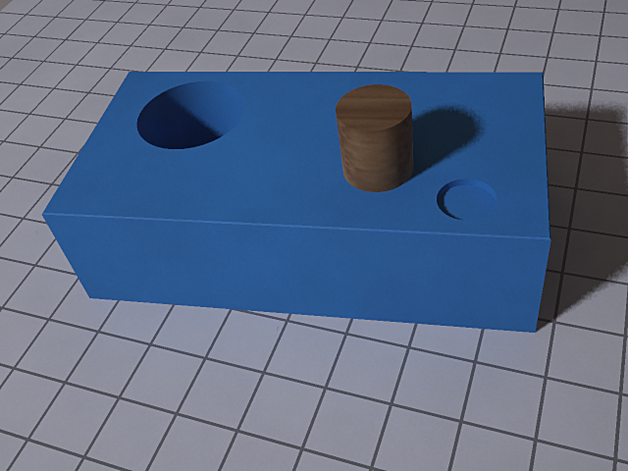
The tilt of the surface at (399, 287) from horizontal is 90°.
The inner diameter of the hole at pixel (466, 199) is 2 cm.
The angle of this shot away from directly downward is 44°.
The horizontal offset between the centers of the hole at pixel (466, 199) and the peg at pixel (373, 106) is 4 cm.
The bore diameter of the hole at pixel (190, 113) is 5 cm.
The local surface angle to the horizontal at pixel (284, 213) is 0°.
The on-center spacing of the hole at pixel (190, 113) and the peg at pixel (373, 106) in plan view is 9 cm.
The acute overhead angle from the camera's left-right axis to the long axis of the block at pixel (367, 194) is 11°.
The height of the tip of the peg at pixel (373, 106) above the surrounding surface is 3 cm.
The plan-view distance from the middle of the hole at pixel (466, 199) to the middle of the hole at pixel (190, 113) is 12 cm.
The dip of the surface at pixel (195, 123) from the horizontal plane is 90°.
